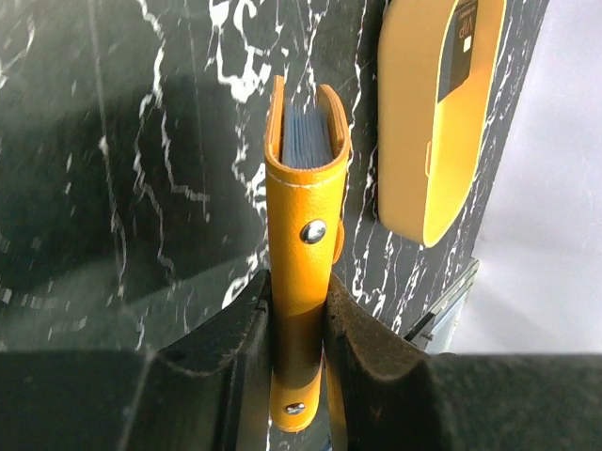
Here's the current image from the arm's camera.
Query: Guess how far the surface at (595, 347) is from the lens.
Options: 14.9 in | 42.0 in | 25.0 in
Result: 25.0 in
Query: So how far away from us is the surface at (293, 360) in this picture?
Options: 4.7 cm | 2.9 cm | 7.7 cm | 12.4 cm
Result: 12.4 cm
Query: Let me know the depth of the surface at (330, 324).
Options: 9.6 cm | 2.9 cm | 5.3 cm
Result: 9.6 cm
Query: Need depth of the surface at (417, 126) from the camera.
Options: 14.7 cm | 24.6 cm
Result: 24.6 cm
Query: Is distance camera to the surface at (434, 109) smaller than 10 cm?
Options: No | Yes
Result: No
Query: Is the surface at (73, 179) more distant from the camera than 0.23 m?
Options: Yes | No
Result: No
